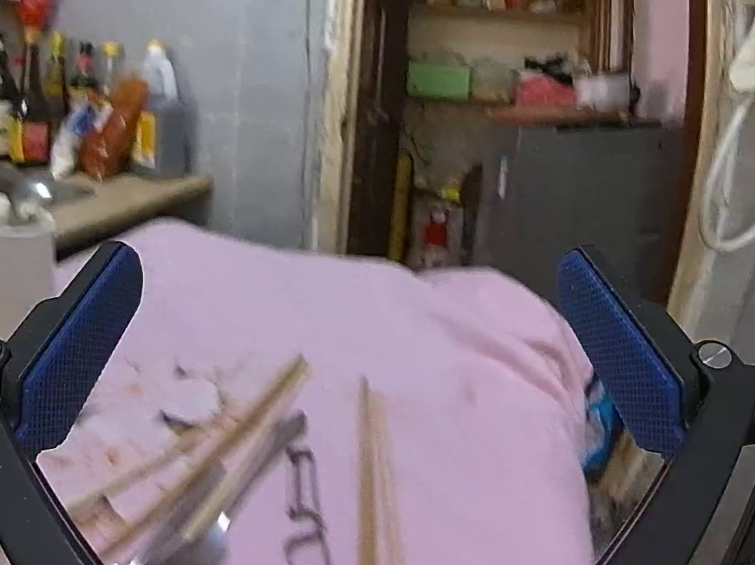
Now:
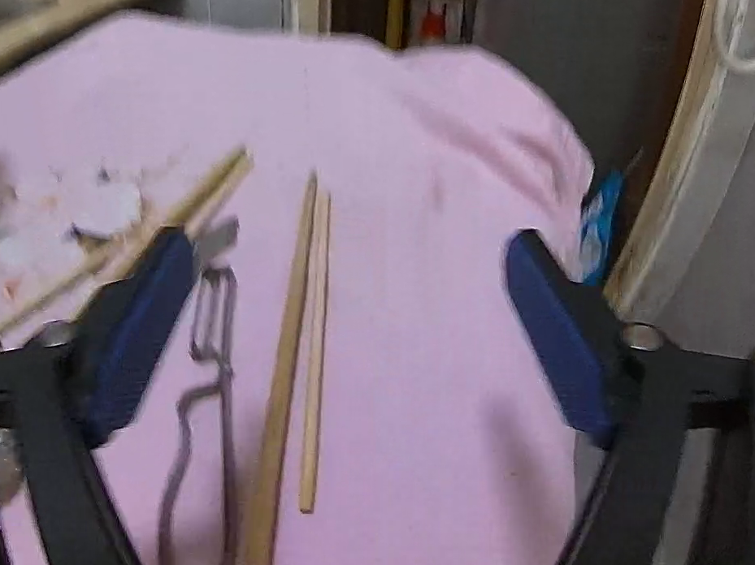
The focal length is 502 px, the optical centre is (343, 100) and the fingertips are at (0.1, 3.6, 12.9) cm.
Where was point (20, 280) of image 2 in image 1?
[119, 452]
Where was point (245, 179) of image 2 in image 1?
[307, 383]
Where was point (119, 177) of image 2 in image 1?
[195, 374]
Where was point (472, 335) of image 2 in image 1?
[510, 491]
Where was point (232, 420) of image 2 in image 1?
[332, 562]
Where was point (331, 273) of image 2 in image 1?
[391, 454]
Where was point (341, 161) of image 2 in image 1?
[386, 368]
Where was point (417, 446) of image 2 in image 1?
out of view
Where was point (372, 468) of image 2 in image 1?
out of view
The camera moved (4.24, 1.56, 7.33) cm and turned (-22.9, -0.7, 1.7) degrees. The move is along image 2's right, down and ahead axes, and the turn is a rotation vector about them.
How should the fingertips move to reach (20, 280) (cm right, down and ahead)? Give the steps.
In image 1: (119, 452)
Lens distortion: too large to triangulate
Estimated depth: about 20.3 cm
Right of the camera: about -16.4 cm
Down from the camera: about 9.1 cm
From the fingertips = (right, down, depth) - fingertips = (-16.4, 9.1, 20.3) - (0.1, 3.6, 12.9) = (-16.5, 5.5, 7.4) cm
Between the fingers? no
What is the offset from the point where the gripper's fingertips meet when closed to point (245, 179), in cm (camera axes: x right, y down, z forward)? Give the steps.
In image 1: (307, 383)
Lens distortion: noticeable, but triangulation still works here
Without the rotation = (307, 383) rotated by (22.9, 0.7, -1.7) degrees = (322, 158)
Parallax in x = 322 - 245 = 77 px
Pixels from centre = 322 - 343 = -21 px
Depth = (focal length * move right - pixels from centre * move ahead) / parallax = (502 * 4.24 - (-21) * 7.33) / 77 = (2128.48 - (-153.93)) / 77 = 2282.41 / 77 = 29.6 cm
Right of the camera: about -5.9 cm
Down from the camera: about 4.8 cm
From the fingertips = (right, down, depth) - fingertips = (-5.9, 4.8, 29.6) - (0.1, 3.6, 12.9) = (-6.0, 1.2, 16.7) cm
Between the fingers? no
